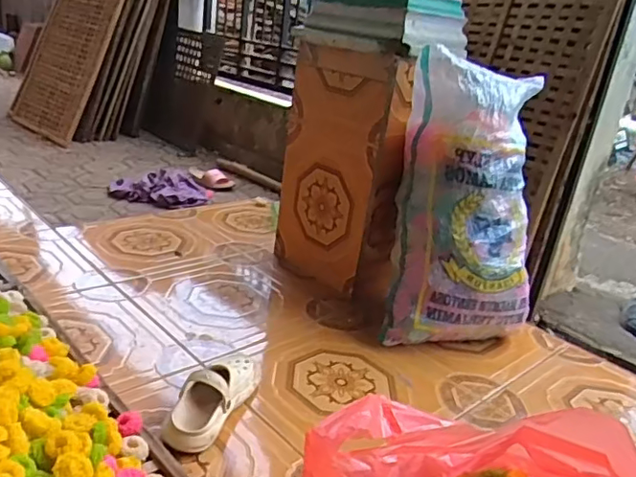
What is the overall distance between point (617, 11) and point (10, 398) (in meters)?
1.52

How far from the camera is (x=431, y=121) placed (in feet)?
4.17

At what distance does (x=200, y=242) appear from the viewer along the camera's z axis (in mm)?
1728

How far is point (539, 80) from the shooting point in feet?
4.37

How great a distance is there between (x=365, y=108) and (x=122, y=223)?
918mm

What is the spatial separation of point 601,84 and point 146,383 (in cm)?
128.9

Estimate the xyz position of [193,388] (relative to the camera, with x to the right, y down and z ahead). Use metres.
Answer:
(-0.219, 0.264, 0.992)

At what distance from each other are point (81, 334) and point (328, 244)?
0.65m

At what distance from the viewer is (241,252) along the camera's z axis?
1705 millimetres

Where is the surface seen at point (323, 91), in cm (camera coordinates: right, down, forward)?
(1.3, -37.5, 145.0)

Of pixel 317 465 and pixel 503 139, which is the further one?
pixel 503 139

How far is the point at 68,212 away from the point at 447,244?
4.935 ft

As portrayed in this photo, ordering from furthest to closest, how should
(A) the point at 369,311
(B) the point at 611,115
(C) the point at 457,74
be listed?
(B) the point at 611,115 > (A) the point at 369,311 > (C) the point at 457,74

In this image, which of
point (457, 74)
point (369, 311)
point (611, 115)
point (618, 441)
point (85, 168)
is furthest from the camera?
point (85, 168)

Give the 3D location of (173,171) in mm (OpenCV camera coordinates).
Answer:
(-634, -293, 2471)

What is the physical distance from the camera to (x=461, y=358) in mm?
1275

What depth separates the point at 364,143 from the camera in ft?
4.53

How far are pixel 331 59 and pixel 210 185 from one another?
50.81 inches

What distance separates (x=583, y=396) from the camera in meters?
1.21

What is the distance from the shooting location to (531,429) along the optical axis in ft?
2.26

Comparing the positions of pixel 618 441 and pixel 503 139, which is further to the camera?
pixel 503 139

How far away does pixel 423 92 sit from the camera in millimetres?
1287

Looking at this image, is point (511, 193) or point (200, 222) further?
point (200, 222)
